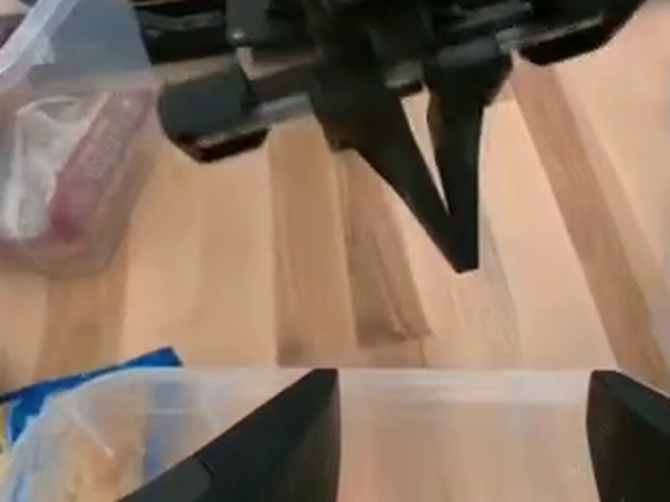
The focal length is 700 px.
Does the spot at (388,74) appear closer to the camera than the spot at (384,212) in this picture? Reply YES or NO.
=> YES.
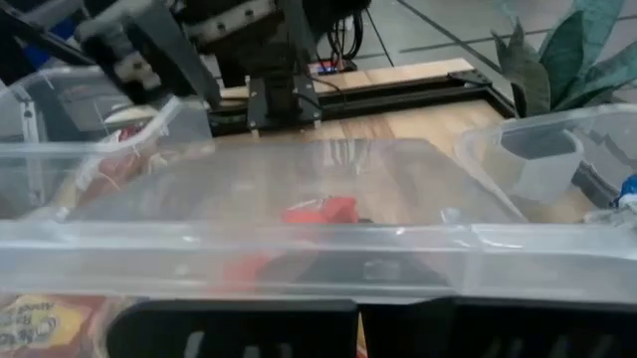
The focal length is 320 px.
Does the spot at (16,328) appear closer to the camera than the spot at (41,58) in this picture? Reply YES or NO.
=> YES.
